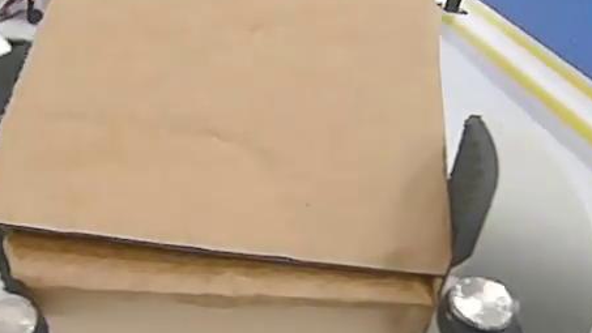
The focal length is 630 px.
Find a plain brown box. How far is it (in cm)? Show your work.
Position in the image: (213, 179)
Endpoints: (0, 134), (445, 166)
Size in the image = sqrt((445 - 0)^2 + (166 - 134)^2) = 446 px
Real size ≈ 7.2 cm
Distance = focal length * real size / size in the image = 630 * 7.2 / 446 = 10.2 cm
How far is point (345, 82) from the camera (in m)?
0.110
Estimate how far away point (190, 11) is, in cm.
11.8
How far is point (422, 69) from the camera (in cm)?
11.2
